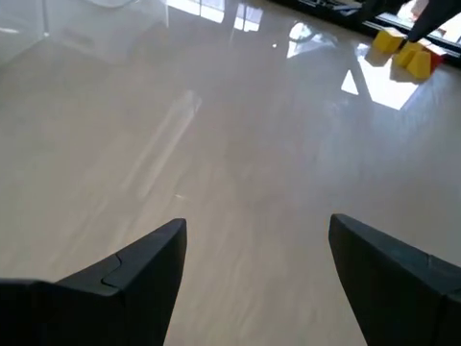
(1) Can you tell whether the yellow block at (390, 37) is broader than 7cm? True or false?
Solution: false
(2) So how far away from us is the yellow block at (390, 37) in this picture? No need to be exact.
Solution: 52cm
